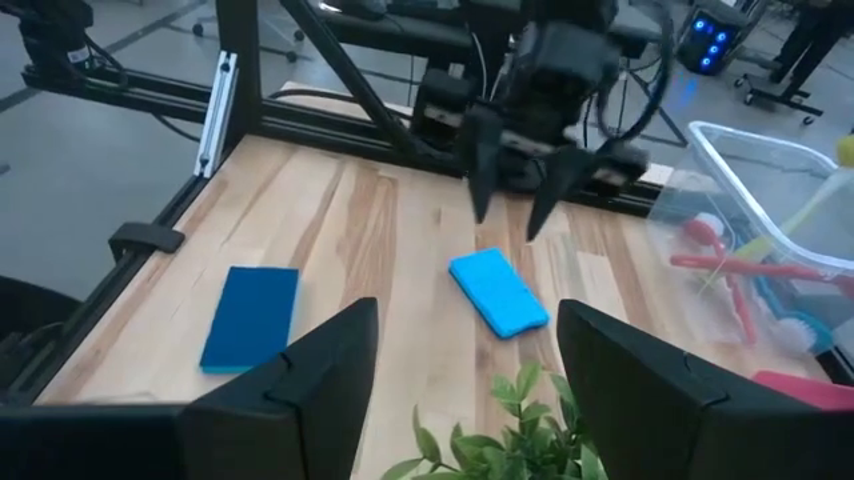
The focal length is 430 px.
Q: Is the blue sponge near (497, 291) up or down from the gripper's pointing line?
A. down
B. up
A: A.
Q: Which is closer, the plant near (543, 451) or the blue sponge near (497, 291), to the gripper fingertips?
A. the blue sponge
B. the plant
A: B.
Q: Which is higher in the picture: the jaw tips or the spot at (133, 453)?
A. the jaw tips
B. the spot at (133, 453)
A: A.
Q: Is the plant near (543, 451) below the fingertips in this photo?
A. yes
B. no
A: A.
